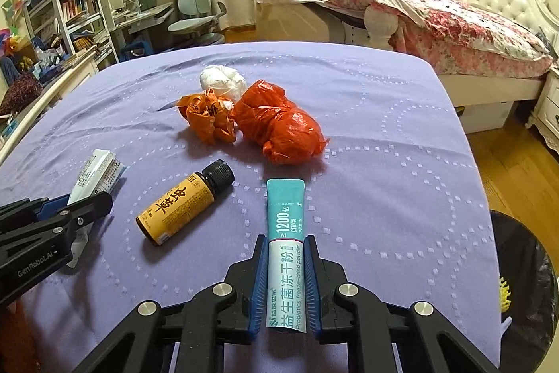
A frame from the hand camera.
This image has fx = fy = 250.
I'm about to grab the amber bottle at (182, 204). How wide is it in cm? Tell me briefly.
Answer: 2.3 centimeters
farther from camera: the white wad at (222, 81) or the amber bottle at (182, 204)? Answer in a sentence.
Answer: The farther one is the white wad.
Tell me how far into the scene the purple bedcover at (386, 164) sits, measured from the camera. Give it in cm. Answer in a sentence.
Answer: It's about 17.3 centimeters away.
